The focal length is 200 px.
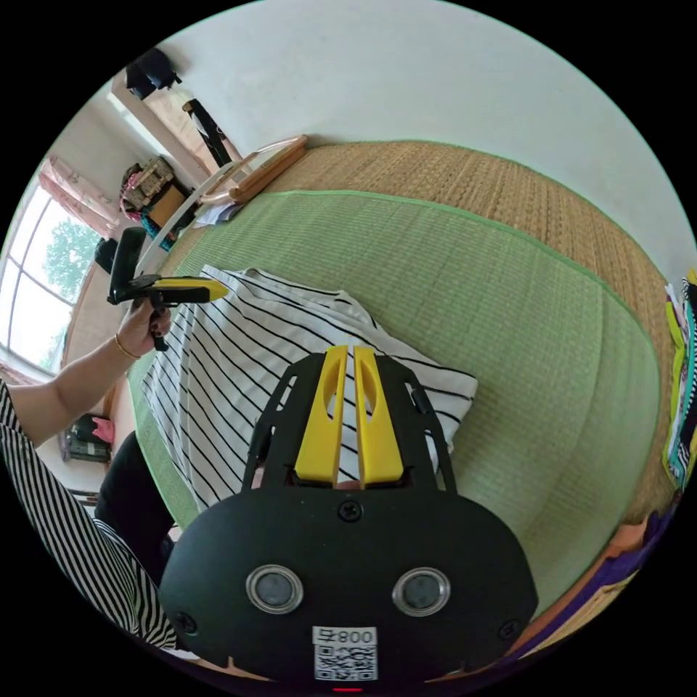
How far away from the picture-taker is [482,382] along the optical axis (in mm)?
207

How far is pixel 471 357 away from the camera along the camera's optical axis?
0.22 meters

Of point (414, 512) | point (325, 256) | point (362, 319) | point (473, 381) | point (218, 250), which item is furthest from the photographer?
point (218, 250)

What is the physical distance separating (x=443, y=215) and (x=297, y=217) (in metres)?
0.32

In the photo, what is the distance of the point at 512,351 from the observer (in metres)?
0.20

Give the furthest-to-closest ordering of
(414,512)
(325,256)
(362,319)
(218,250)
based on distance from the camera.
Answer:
1. (218,250)
2. (325,256)
3. (362,319)
4. (414,512)

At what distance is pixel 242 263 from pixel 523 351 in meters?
0.56

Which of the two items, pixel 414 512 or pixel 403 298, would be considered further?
pixel 403 298

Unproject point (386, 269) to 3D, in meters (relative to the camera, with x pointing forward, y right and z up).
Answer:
(0.288, 0.052, 0.127)

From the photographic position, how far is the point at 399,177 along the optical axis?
34.3cm

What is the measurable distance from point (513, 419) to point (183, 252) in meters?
1.11

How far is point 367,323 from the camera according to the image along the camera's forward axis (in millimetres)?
257

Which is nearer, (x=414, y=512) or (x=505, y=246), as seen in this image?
(x=414, y=512)

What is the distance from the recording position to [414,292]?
26.4cm

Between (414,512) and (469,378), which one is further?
(469,378)

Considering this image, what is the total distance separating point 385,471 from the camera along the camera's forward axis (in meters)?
0.06

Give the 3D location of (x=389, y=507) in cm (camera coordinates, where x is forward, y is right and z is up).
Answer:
(4.6, 1.0, -4.1)

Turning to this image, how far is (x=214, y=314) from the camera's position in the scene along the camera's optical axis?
358mm

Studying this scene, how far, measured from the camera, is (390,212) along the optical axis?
0.32 m

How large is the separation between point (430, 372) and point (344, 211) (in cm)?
35.3

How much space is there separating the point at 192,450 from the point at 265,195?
0.72m

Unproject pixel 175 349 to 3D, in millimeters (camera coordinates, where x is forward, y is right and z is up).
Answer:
(385, -427, 13)
